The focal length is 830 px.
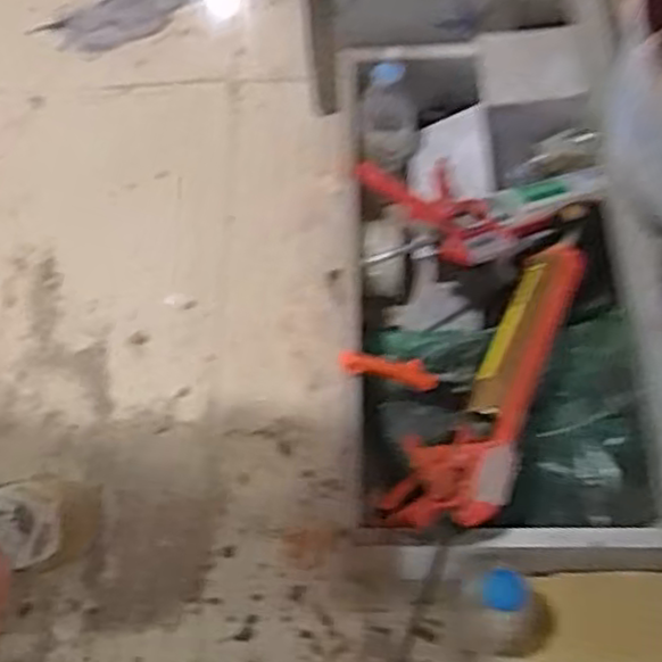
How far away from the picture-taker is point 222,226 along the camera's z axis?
3.601ft

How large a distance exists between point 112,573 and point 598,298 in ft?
1.95

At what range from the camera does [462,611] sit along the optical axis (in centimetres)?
86.5

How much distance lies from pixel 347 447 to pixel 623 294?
489 mm

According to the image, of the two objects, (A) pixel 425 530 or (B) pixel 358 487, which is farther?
(B) pixel 358 487

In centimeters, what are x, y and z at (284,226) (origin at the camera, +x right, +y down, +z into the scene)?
(-6.1, -13.8, 109.4)

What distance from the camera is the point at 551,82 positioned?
3.263ft

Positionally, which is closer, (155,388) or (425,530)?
(425,530)

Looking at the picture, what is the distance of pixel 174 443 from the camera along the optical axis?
3.192 feet

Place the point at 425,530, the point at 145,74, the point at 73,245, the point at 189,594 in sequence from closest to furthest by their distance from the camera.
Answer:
the point at 425,530
the point at 189,594
the point at 73,245
the point at 145,74

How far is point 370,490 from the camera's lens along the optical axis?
91.6 centimetres

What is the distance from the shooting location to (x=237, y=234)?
109.3 centimetres

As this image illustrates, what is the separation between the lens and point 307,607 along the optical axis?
877mm

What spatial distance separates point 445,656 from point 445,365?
301mm

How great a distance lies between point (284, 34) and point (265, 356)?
1.784ft

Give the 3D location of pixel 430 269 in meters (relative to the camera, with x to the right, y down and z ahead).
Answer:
(0.123, -0.077, 1.030)

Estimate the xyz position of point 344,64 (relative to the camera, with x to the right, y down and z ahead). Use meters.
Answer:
(0.017, -0.343, 1.057)

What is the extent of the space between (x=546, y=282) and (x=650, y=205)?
0.37 meters

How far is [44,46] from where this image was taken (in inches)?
49.91

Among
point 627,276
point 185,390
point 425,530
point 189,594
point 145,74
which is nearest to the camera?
point 627,276

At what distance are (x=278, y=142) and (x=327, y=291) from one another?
0.26m

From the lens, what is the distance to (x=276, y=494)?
93.6cm
